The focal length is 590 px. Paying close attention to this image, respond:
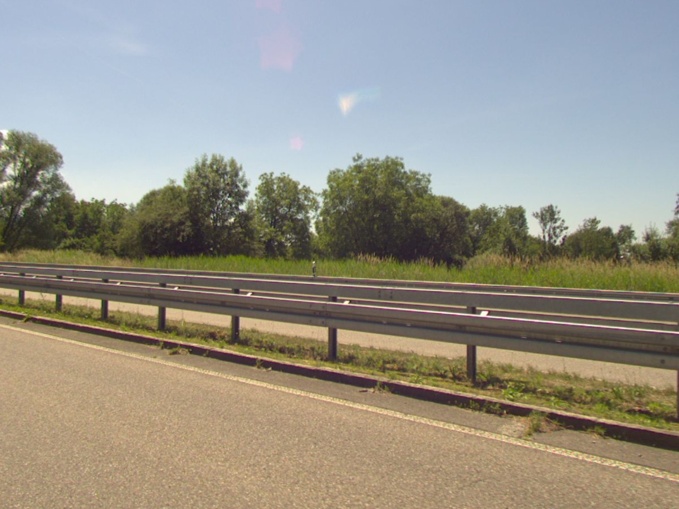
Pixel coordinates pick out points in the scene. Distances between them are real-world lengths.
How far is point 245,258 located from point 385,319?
34683 mm

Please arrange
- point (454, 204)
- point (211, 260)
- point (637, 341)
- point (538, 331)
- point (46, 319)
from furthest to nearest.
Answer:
point (454, 204), point (211, 260), point (46, 319), point (538, 331), point (637, 341)

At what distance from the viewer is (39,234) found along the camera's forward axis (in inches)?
2991

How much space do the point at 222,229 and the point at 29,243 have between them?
46.1 meters

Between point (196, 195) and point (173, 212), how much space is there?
253 cm

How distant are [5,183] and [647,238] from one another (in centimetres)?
7219

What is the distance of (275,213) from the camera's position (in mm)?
71450

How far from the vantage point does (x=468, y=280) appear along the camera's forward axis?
78.6ft

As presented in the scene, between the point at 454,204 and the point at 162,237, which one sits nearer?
the point at 162,237

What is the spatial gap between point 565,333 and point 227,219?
38.2m

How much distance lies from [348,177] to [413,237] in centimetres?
1043

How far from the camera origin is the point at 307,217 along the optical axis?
238 ft

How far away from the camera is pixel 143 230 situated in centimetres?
4094

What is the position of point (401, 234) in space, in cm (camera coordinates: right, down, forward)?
(565, -182, 5486)

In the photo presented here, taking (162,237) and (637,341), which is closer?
(637,341)

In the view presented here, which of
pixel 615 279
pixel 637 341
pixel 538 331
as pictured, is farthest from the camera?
pixel 615 279

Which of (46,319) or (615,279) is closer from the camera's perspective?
(46,319)

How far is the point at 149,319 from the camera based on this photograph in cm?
1188

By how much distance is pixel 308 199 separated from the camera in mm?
73784

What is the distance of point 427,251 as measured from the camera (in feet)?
183

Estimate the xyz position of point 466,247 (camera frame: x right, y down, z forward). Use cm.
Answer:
(1215, -68, 5751)

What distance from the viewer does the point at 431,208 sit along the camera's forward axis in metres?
56.6

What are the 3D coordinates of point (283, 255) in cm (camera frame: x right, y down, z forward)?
(-703, 8, 7299)
